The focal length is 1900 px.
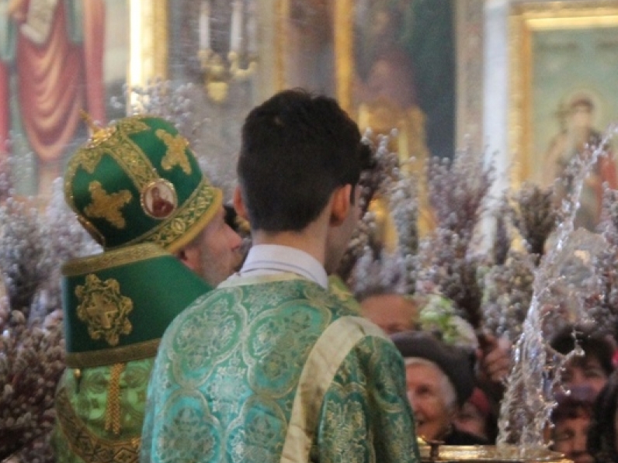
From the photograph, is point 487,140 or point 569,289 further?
point 487,140

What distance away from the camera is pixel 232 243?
3.89 meters

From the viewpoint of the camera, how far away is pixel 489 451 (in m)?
3.10

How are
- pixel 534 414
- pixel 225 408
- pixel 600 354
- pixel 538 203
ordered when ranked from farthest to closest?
pixel 538 203 > pixel 600 354 > pixel 534 414 > pixel 225 408

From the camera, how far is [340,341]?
275cm

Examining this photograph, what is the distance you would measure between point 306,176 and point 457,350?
8.40ft

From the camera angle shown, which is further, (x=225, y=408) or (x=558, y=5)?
(x=558, y=5)

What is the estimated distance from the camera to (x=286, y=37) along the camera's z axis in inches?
401

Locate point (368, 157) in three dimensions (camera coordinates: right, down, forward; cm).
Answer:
(9, -11, 291)

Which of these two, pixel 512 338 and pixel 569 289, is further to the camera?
pixel 569 289

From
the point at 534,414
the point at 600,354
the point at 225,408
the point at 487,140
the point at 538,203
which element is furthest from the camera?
the point at 487,140

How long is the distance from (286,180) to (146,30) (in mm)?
7526

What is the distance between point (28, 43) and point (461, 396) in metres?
5.92

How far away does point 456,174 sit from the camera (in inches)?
357

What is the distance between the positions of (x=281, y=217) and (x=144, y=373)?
2.88 ft

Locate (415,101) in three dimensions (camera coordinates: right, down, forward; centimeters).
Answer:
(57, -70, 1024)

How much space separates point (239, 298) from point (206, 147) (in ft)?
23.4

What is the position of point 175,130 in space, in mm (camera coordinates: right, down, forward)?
(-268, -202, 3829)

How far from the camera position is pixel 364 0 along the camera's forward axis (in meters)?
10.3

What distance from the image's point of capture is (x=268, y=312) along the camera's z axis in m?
2.78

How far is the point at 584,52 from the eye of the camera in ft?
32.8

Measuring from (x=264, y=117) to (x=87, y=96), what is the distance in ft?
25.2

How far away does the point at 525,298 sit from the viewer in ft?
21.7
